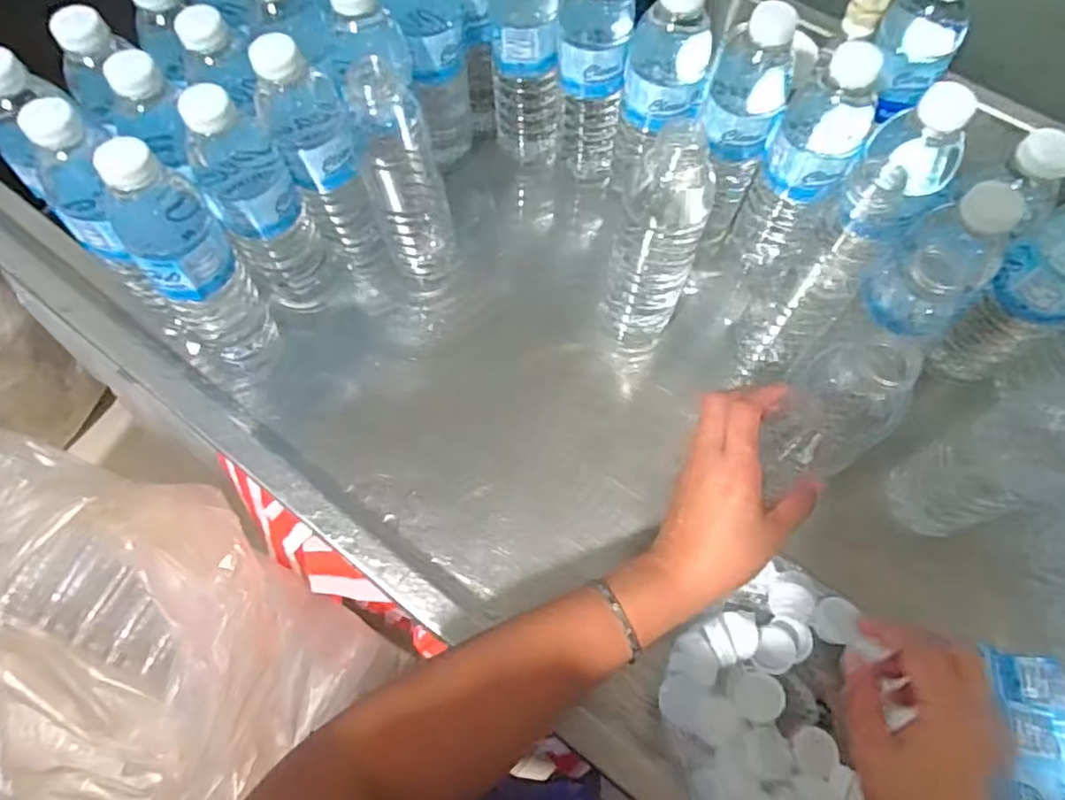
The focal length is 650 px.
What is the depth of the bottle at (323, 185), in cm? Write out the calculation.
Edges: (253, 42), (390, 305)
Physical span ≈ 23.6 cm
Apparent span = √((390 - 253)² + (305 - 42)²) = 297 px
Depth = focal length × physical span / apparent span = 650 × 23.6 / 297 = 51.6 cm
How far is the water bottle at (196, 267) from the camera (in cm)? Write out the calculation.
Edges: (108, 139), (259, 367)
Physical span ≈ 20.2 cm
Apparent span = √((259 - 108)² + (367 - 139)²) = 273 px
Depth = focal length × physical span / apparent span = 650 × 20.2 / 273 = 48.1 cm
